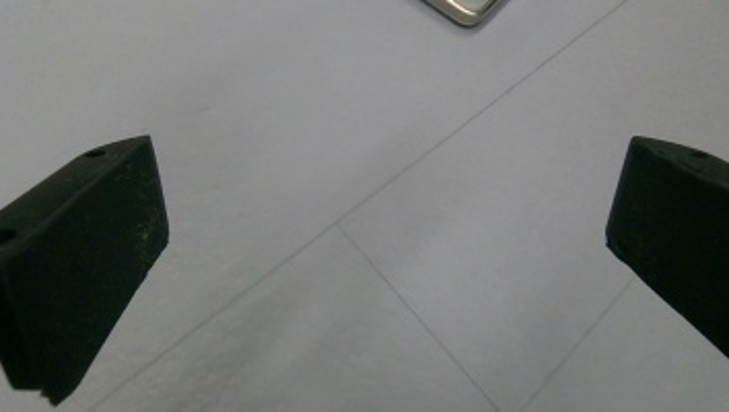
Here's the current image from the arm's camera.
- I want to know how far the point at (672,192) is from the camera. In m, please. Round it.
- Approximately 0.08 m.
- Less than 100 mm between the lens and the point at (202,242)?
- No.
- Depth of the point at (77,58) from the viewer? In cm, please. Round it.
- Approximately 18 cm.
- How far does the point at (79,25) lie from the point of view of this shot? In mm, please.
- Approximately 189 mm.
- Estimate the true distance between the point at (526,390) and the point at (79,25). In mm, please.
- Approximately 233 mm.
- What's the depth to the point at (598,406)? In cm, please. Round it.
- Approximately 16 cm.
